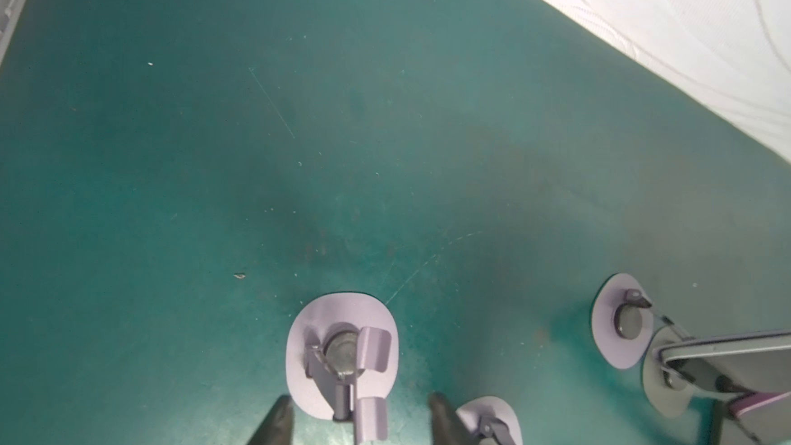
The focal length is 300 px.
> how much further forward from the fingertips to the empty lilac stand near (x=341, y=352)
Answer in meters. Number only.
0.09
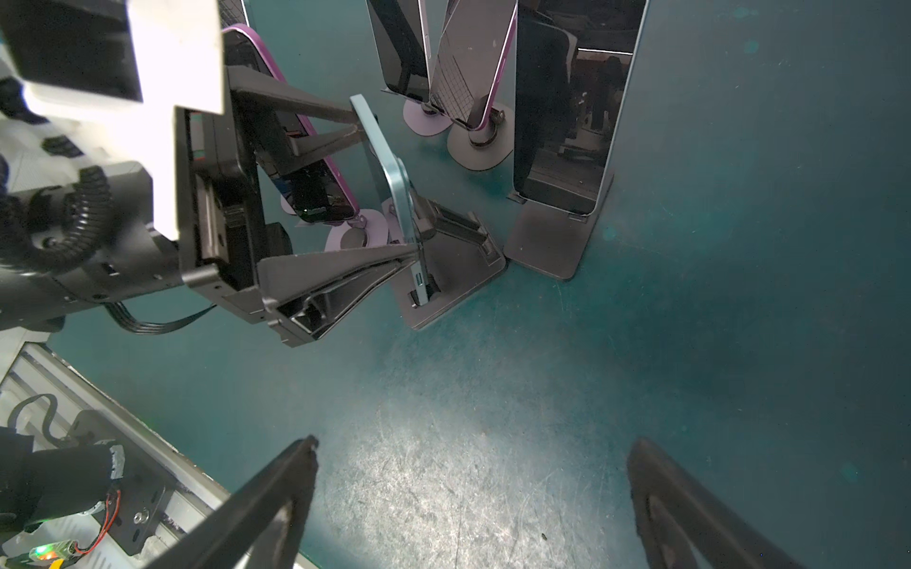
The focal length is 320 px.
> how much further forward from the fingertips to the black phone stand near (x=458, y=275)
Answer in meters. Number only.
0.22
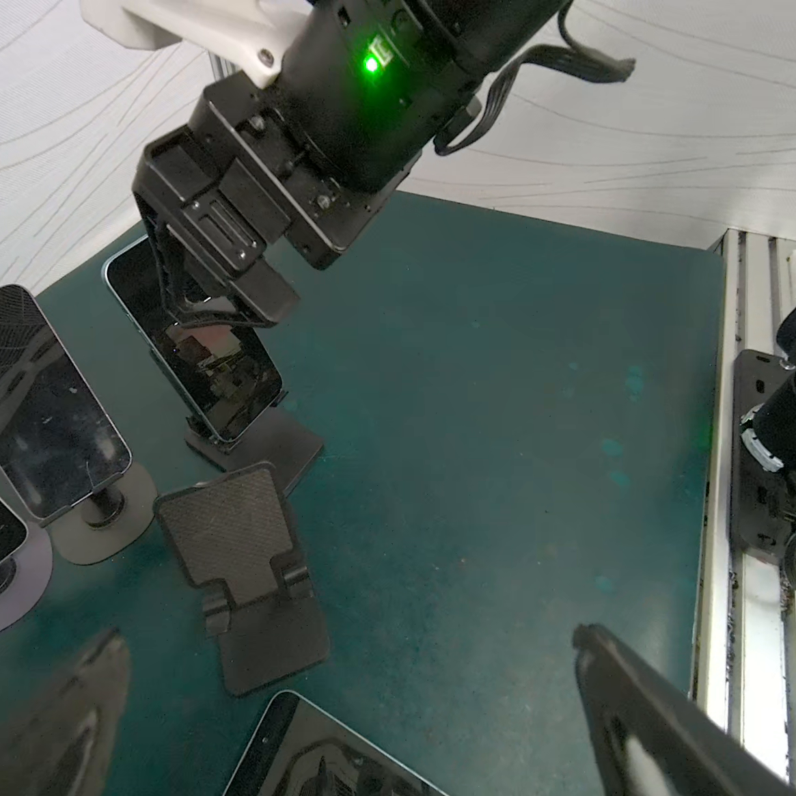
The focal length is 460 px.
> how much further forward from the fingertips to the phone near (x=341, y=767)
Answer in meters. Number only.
0.08
